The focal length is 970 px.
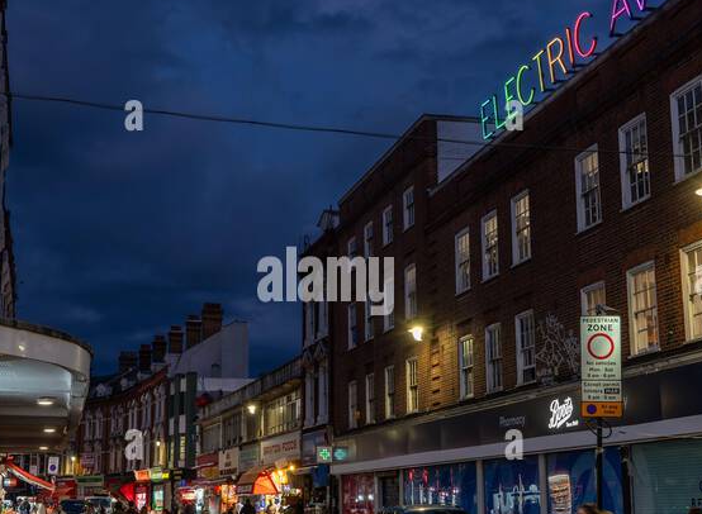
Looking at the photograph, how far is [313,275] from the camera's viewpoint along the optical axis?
1877 inches

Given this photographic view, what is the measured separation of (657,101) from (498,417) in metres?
9.90

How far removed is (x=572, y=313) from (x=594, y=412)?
22.6ft

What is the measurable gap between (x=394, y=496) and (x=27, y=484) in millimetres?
25178

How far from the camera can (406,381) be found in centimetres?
3549

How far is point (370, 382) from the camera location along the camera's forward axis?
3908cm

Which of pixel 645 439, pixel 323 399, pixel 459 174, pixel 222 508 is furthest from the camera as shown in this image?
pixel 222 508

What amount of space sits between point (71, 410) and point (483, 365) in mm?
12161

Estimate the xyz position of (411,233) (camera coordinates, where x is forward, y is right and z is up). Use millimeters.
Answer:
(36089, 2205, 805)

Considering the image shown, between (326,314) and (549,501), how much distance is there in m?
22.1

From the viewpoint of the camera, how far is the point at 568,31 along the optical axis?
24883 mm

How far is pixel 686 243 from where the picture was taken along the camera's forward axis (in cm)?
2086

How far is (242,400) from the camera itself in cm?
5858

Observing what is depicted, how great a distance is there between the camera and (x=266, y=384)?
5373 centimetres

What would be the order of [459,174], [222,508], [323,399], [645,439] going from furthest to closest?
1. [222,508]
2. [323,399]
3. [459,174]
4. [645,439]

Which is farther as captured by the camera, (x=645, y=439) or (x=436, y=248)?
(x=436, y=248)

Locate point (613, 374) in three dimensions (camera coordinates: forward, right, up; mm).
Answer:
(19138, 5174, -2336)

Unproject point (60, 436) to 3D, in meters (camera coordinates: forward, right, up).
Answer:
(34.18, -10.45, -6.46)

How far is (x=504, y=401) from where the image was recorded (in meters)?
27.5

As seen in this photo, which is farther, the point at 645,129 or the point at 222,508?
the point at 222,508

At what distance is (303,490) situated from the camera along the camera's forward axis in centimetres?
4618

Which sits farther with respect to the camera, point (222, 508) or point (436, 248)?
point (222, 508)

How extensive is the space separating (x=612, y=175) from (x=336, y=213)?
2320 cm
